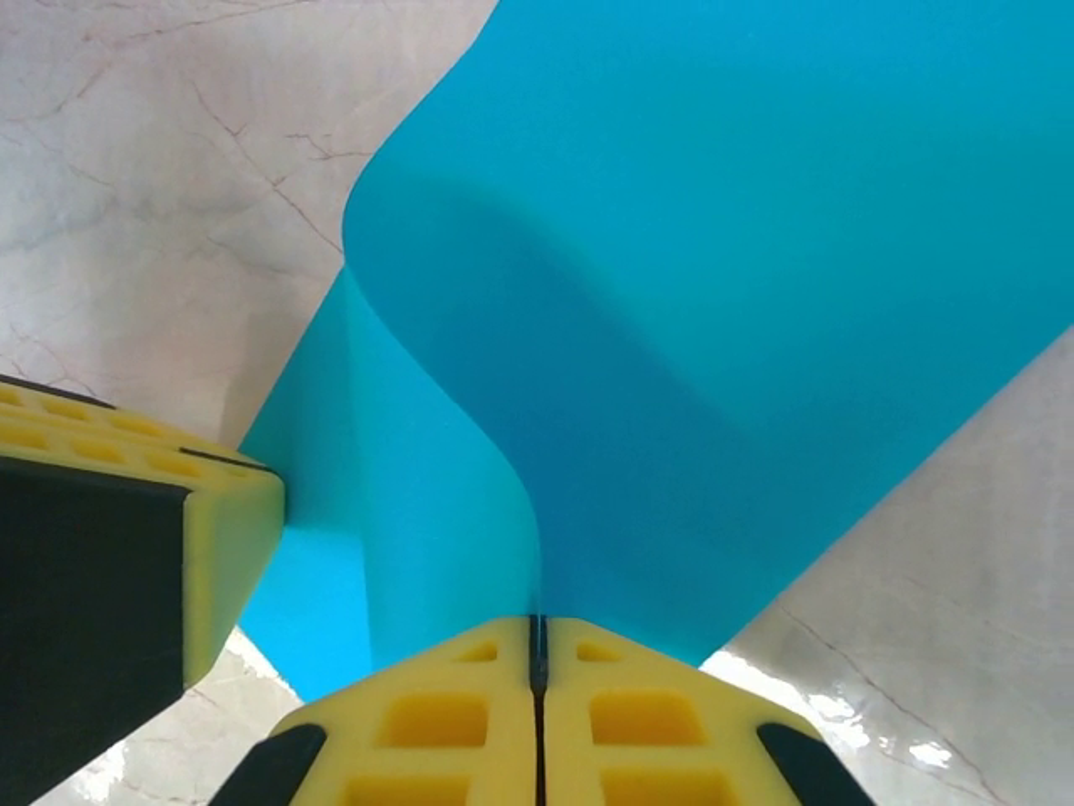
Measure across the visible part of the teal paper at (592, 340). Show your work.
True size ~ 12.4 cm
Opposite edges: (304, 340), (1051, 340)
Apparent size = 1051 - 304 = 747 px
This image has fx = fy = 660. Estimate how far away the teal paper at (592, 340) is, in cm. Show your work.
Depth = focal length * true size / apparent size = 660 * 12.4 / 747 = 11.0 cm
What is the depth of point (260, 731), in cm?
15.5
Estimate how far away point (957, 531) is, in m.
0.093
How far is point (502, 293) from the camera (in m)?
0.116
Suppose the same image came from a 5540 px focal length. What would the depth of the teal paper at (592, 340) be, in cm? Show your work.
Depth = focal length * true size / apparent size = 5540 * 12.4 / 747 = 92.0 cm
